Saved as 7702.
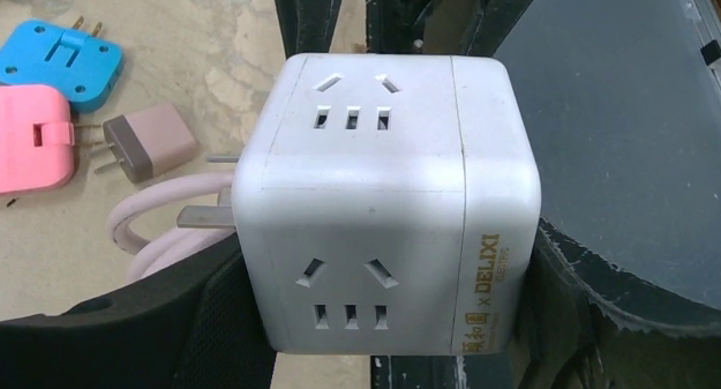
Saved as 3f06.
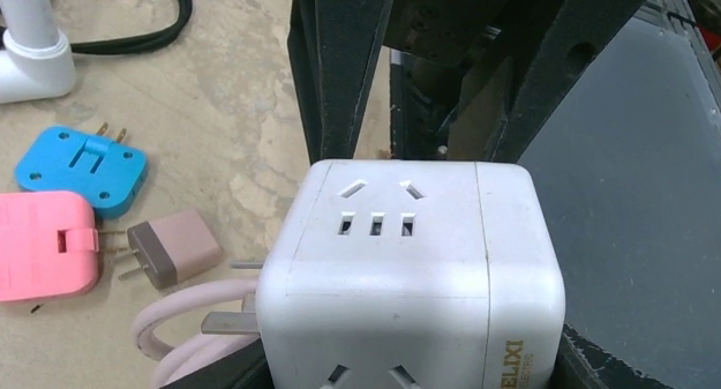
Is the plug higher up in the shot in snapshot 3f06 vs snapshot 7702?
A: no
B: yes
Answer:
A: no
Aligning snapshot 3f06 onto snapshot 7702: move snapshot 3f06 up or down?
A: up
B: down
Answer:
A: up
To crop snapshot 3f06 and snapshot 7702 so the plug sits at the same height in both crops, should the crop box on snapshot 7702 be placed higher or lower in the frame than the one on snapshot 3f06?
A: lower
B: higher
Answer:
B: higher
